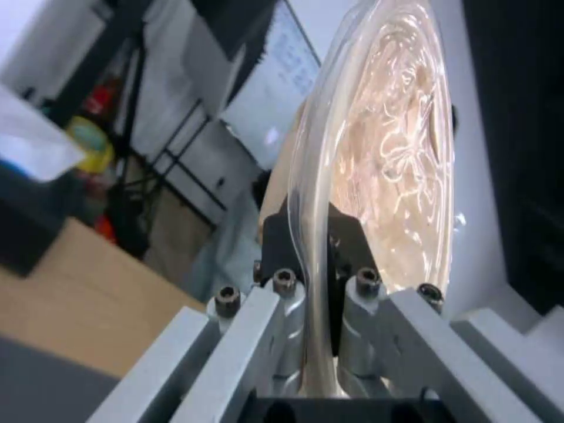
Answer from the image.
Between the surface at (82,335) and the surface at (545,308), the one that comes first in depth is the surface at (82,335).
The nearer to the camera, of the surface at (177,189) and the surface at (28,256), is the surface at (28,256).
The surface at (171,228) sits 259 centimeters from the camera.
